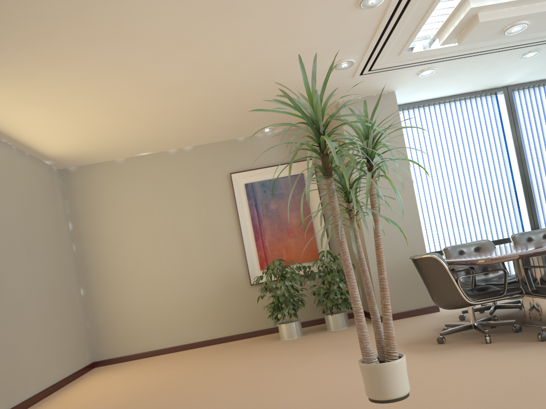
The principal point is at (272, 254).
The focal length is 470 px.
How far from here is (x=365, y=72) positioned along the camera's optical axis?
18.0 ft

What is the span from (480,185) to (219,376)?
4.97 m

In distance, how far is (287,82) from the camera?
5.36 m

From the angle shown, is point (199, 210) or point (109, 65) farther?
point (199, 210)

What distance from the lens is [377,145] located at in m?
2.41

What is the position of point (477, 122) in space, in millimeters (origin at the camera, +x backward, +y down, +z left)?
(-7187, -2024, -3125)

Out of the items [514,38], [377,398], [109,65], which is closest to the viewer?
[377,398]

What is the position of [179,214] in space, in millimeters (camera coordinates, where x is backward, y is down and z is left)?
(-7160, -611, 1417)

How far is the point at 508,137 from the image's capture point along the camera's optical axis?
7.19 metres

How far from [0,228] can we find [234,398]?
330 cm

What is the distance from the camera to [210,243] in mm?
7162

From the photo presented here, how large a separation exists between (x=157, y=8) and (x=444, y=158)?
201 inches

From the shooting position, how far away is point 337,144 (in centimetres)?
686

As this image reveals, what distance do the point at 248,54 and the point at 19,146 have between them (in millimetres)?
3244

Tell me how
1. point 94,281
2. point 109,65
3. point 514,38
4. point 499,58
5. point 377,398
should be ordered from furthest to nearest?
point 94,281
point 499,58
point 514,38
point 109,65
point 377,398

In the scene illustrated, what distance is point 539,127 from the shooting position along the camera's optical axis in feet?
23.7

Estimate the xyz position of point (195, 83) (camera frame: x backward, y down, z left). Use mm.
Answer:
(-4933, -1797, 808)

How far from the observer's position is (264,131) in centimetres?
704

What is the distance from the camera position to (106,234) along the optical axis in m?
7.11

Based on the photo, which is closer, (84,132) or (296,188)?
(84,132)

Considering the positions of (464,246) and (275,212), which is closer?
(464,246)

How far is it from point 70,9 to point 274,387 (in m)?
3.25

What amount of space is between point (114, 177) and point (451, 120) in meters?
5.21
